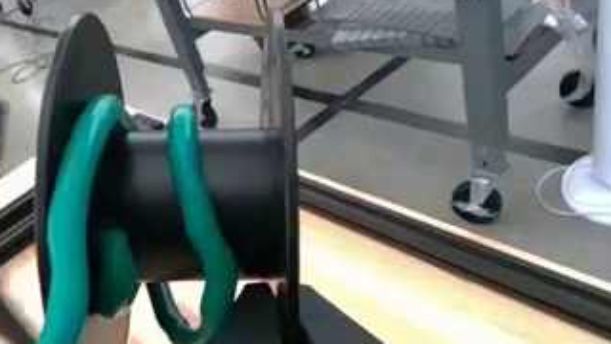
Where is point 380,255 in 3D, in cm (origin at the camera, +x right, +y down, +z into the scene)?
(5.9, 6.8, 50.9)

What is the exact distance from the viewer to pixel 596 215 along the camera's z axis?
1.559 metres

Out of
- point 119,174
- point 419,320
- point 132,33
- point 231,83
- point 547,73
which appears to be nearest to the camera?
point 119,174

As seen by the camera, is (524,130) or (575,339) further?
(524,130)

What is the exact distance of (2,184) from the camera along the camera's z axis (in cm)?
75.5

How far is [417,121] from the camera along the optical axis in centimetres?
212.1

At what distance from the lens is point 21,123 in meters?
2.887

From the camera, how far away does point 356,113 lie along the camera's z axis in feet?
7.432

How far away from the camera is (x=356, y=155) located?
2.049 metres

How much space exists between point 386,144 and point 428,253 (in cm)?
158.4

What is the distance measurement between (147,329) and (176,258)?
413mm

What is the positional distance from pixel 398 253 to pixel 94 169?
1.380ft

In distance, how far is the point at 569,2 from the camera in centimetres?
153.4

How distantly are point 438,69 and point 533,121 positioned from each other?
0.520m

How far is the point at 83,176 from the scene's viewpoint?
0.328 feet

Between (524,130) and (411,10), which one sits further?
(524,130)

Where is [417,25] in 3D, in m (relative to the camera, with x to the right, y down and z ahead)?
(0.257, -0.343, 1.534)

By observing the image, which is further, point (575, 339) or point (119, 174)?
point (575, 339)

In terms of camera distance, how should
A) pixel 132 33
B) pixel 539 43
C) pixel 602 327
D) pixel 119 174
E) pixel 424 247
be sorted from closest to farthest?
pixel 119 174, pixel 602 327, pixel 424 247, pixel 539 43, pixel 132 33

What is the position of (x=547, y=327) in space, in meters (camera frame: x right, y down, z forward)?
(0.155, 0.102, 0.418)

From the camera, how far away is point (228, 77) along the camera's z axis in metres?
2.756

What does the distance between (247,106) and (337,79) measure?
1.213 ft

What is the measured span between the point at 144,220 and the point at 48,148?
2.3cm
